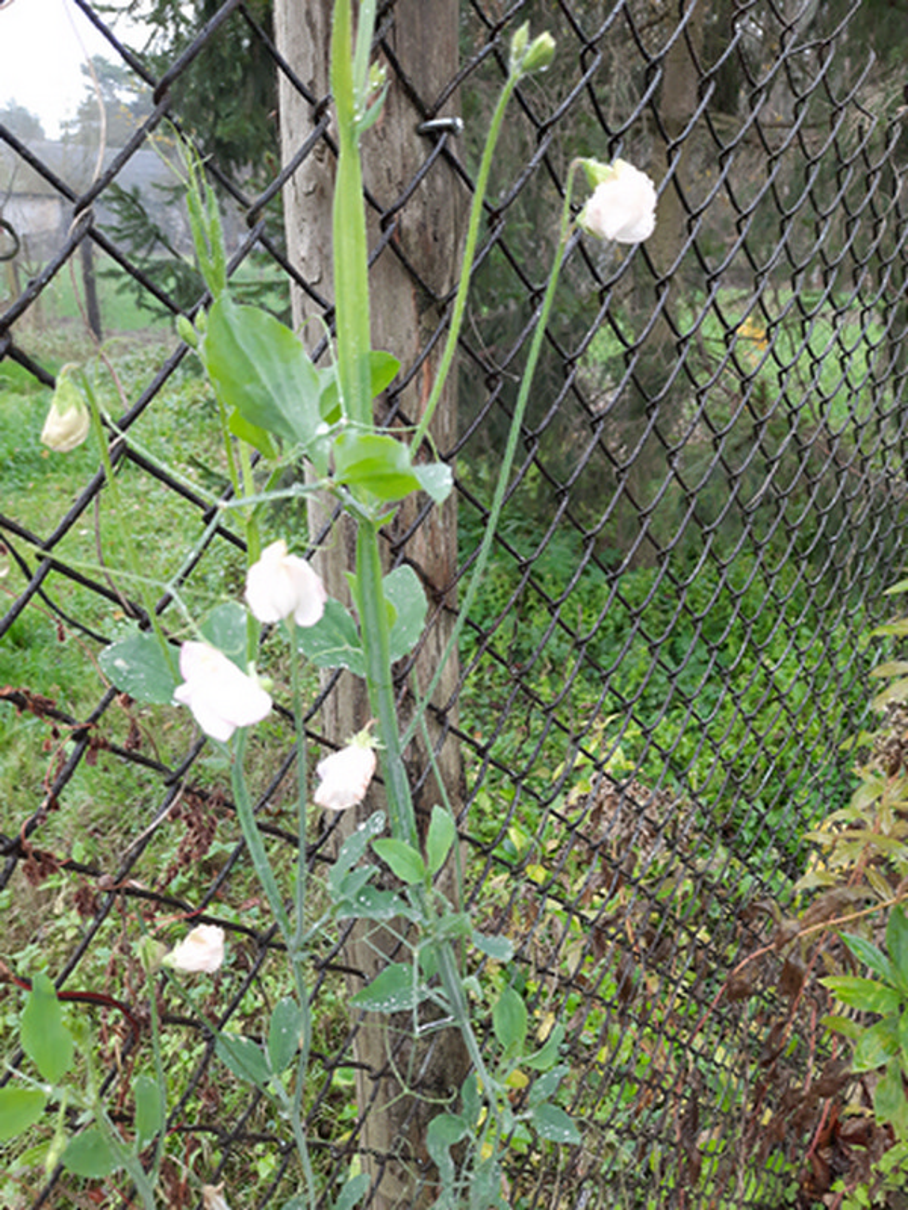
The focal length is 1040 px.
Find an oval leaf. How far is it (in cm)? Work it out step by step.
Location: (262, 371)
Edge pixels: (214, 304), (312, 437)
Span in the image = √((312 − 214)² + (437 − 304)²) = 165 px
Actual span ≈ 5.6 cm
Depth = focal length × actual span / span in the image = 1040 × 5.6 / 165 = 35.3 cm
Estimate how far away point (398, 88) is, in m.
0.504
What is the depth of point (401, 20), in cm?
49.8
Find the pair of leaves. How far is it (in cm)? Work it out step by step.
Location: (306, 403)
Edge pixels: (206, 327), (439, 502)
Span in the image = √((439 − 206)² + (502 − 327)²) = 291 px
Actual span ≈ 9.8 cm
Depth = focal length × actual span / span in the image = 1040 × 9.8 / 291 = 35.0 cm
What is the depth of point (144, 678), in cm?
40.4
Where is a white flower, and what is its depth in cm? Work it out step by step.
Location: (218, 691)
Edge pixels: (180, 648), (250, 725)
Span in the image = √((250 − 180)² + (725 − 648)²) = 104 px
Actual span ≈ 3.3 cm
Depth = focal length × actual span / span in the image = 1040 × 3.3 / 104 = 33.0 cm
